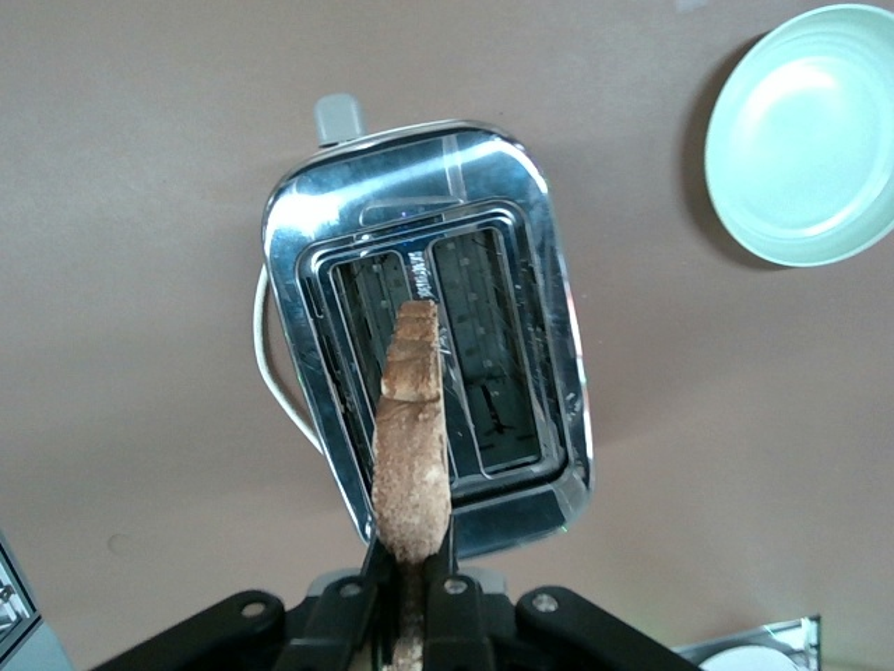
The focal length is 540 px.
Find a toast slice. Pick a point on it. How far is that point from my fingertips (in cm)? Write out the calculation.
Where the fingertips would meet: at (417, 546), depth ≈ 16.4 cm
Toast slice: at (412, 448), depth ≈ 13.8 cm
Forward = object depth - fingertip depth = 13.8 - 16.4 = -2.6 cm
Right of the fingertips ≈ 0.0 cm
Down from the fingertips ≈ -3.5 cm
Distance = sqrt(forward^2 + right^2 + down^2) = sqrt((-2.6)^2 + 0.0^2 + (-3.5)^2) = 4.4 cm
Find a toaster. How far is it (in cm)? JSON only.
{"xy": [486, 350], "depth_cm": 29.8}
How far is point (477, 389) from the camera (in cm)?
30.3
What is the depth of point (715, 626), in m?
0.59
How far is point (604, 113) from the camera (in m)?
0.43
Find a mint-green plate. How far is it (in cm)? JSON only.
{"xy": [809, 133], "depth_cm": 44.7}
